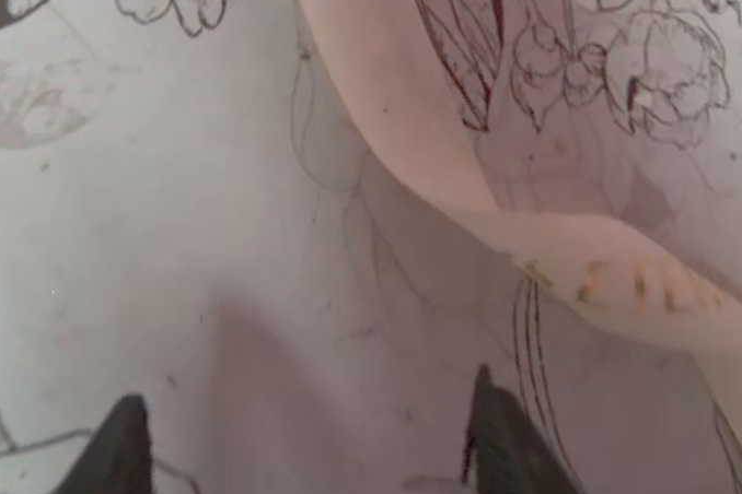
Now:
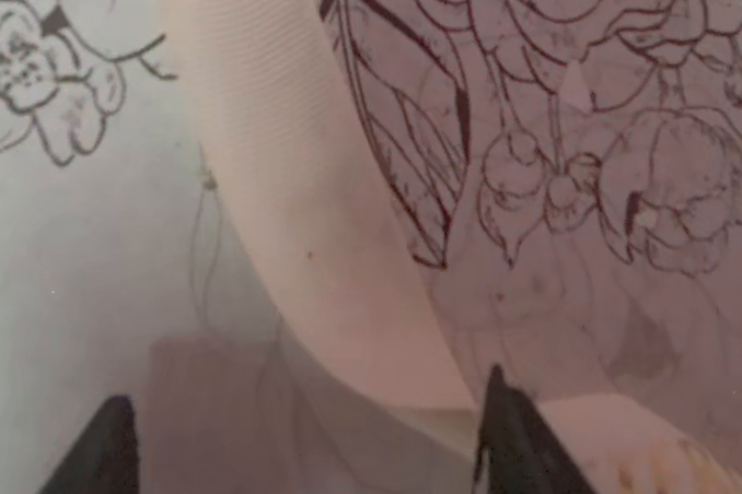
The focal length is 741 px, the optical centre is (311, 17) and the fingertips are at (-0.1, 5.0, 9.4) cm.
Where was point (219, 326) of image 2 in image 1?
[314, 170]
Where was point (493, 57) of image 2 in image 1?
out of view
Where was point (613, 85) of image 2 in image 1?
out of view
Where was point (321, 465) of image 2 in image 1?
[394, 286]
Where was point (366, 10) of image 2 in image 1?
out of view
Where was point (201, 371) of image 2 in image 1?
[300, 205]
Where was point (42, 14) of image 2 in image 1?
out of view
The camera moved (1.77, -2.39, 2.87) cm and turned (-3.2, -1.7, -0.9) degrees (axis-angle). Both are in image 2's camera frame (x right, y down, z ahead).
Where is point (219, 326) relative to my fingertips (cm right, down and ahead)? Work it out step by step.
Same point in image 1: (314, 170)
Lens distortion: small
Without the rotation = (314, 170) rotated by (3.2, 1.7, 0.9) degrees = (334, 128)
Parallax in y = 128 - 326 = -198 px
Pixels from centre = 128 - 17 = 111 px
Depth = (focal length * move down - pixels from centre * move ahead) / parallax = (741 * (-2.39) - 111 * 2.87) / (-198) = (-1770.99 - 318.57) / (-198) = -2089.56 / (-198) = 10.6 cm
Right of the camera: about -1.3 cm
Down from the camera: about 4.1 cm
From the fingertips = (right, down, depth) - fingertips = (-1.3, 4.1, 10.6) - (-0.1, 5.0, 9.4) = (-1.2, -0.9, 1.2) cm
Between the fingers? maybe
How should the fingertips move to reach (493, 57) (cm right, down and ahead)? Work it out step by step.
Same point in image 1: out of view, so can't triangulate
Depth by eye: about 12.1 cm
Right of the camera = (x - centre x) * depth / focal length = (493 - 311) * 12.1 / 741 = 3.0 cm
Down from the camera = (y - centre y) * depth / focal length = (57 - 17) * 12.1 / 741 = 0.7 cm
From the fingertips = (right, down, depth) - fingertips = (3.0, 0.7, 12.1) - (-0.1, 5.0, 9.4) = (3.1, -4.3, 2.7) cm
Between the fingers? no
